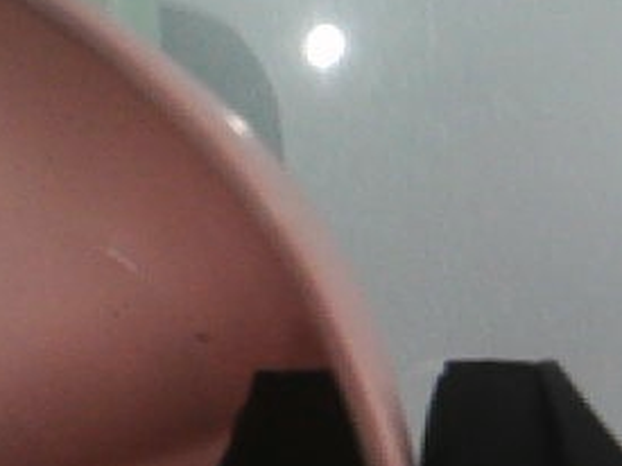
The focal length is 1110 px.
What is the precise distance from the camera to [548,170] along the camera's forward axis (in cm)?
28.4

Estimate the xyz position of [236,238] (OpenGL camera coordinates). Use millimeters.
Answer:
(-9, -1, -143)

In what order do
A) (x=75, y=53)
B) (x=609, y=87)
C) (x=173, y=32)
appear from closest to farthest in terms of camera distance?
(x=75, y=53) < (x=609, y=87) < (x=173, y=32)

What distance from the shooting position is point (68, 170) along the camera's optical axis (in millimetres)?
144

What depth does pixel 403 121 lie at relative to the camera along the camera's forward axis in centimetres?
30.1

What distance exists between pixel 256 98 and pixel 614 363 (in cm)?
12.3

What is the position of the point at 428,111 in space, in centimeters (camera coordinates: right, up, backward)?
(3.2, 3.3, -29.9)

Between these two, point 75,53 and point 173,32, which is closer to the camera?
point 75,53

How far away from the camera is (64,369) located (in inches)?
6.17

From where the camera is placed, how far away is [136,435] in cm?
15.7

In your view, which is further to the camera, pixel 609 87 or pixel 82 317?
pixel 609 87

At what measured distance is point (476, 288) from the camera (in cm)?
28.3

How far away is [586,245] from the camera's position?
0.906 feet

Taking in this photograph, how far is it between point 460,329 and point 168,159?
15.7 centimetres

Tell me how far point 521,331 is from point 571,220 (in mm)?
31

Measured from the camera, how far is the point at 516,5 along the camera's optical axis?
0.978 ft

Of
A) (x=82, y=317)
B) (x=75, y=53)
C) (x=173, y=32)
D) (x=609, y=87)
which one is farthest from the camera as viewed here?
(x=173, y=32)

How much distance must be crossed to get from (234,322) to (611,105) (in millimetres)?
168

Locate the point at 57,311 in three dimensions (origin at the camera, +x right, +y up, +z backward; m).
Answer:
(-0.034, -0.010, -0.154)

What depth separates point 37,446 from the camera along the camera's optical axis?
0.161m

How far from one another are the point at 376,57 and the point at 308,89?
0.021 m

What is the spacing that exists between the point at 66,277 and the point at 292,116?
16.7cm

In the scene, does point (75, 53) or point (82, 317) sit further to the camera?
point (82, 317)
